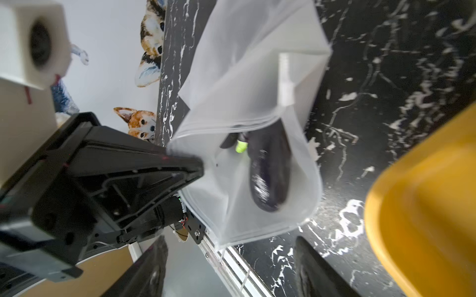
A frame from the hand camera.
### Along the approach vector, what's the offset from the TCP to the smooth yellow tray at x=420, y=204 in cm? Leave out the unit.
5.1

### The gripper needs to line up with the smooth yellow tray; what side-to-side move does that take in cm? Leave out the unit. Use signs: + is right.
16.7

